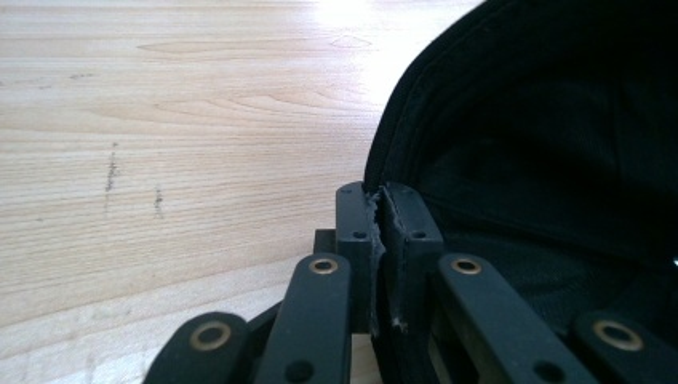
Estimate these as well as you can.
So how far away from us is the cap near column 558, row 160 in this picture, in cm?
17.3 cm
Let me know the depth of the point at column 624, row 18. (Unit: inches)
5.6 in
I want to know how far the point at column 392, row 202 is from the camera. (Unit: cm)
9.2 cm
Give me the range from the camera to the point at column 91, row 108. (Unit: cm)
17.7 cm
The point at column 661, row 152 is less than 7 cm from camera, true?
No
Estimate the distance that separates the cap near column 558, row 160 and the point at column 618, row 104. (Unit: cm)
3.6 cm
